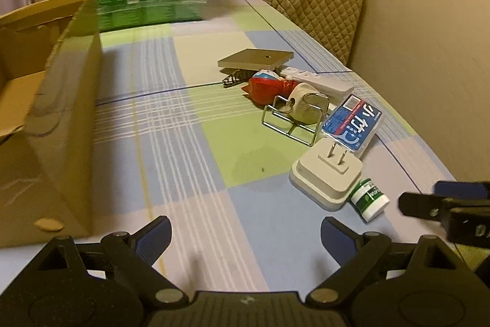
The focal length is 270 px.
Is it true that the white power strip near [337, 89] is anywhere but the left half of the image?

yes

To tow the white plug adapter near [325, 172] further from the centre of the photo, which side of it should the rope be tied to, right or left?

right

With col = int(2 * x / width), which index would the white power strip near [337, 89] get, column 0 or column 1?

column 1

